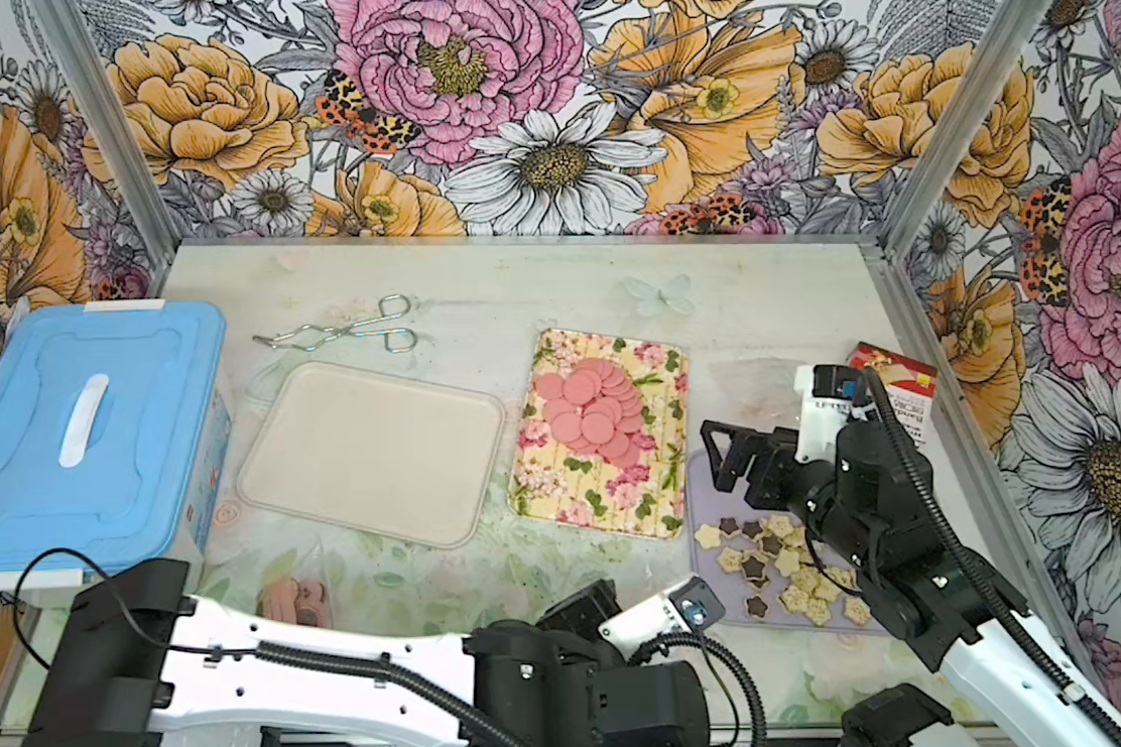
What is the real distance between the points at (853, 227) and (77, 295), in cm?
119.0
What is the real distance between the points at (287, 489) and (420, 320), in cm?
31.8
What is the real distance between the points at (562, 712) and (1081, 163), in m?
0.851
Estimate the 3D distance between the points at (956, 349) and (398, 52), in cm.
91.4
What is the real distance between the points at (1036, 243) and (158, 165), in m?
1.216
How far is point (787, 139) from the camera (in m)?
1.139
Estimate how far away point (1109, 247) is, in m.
0.844
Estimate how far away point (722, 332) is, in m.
1.137
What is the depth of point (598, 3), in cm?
98.1
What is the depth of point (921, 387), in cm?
100.7
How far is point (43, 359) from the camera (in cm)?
87.3
